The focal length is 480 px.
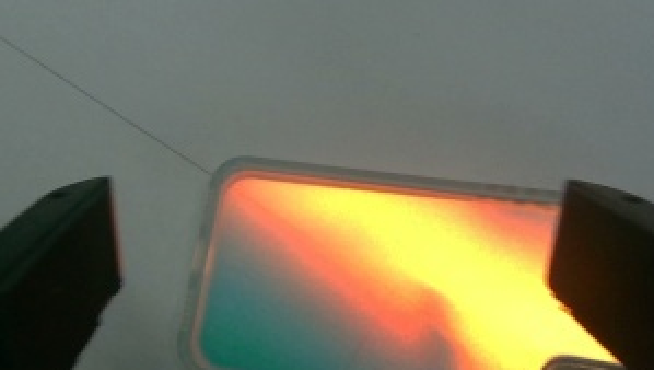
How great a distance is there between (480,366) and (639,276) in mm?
89

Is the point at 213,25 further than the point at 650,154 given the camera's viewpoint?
Yes

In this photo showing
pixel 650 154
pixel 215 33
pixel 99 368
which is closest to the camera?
pixel 99 368

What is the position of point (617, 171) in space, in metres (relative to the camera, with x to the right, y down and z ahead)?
(0.101, -0.005, 0.173)

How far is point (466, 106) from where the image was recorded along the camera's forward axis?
18.2 centimetres

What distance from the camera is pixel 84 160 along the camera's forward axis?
17.9 cm

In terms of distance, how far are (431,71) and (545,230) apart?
0.071 metres

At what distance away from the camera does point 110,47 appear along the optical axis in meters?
0.195

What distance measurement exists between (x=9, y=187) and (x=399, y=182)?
0.490 feet

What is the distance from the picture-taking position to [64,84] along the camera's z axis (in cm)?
18.9

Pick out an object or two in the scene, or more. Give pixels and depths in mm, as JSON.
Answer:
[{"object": "iridescent orange-teal phone case", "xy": [392, 296], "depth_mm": 161}]

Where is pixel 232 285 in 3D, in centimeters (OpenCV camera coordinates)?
(-3.3, 3.5, 16.3)

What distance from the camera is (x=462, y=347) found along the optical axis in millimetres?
155

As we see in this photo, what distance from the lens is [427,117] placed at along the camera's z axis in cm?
18.1

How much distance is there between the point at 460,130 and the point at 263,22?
0.091 metres

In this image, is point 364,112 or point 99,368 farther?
point 364,112

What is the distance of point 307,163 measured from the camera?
176 mm

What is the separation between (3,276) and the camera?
59 millimetres
